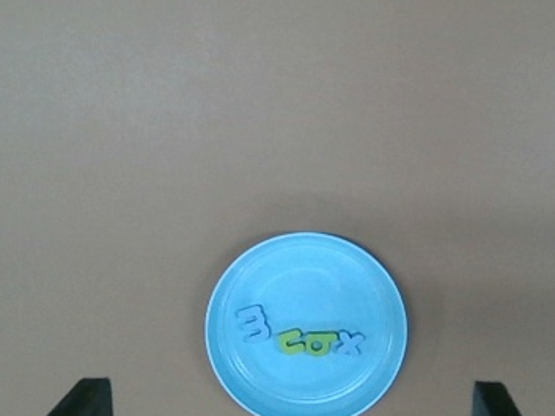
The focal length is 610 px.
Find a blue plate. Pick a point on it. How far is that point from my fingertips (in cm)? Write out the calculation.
Where the fingertips would meet: at (292, 415), depth ≈ 16.4 cm
Blue plate: at (294, 399), depth ≈ 62.4 cm
Forward = object depth - fingertip depth = 62.4 - 16.4 = 46.0 cm
Right of the fingertips ≈ -2.6 cm
Down from the fingertips ≈ 15.8 cm
Straight-line distance = √(forward² + right² + down²) = √(46.0² + (-2.6)² + 15.8²) = 48.7 cm
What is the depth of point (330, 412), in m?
0.614
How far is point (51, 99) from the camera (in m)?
0.608
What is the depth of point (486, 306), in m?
0.624
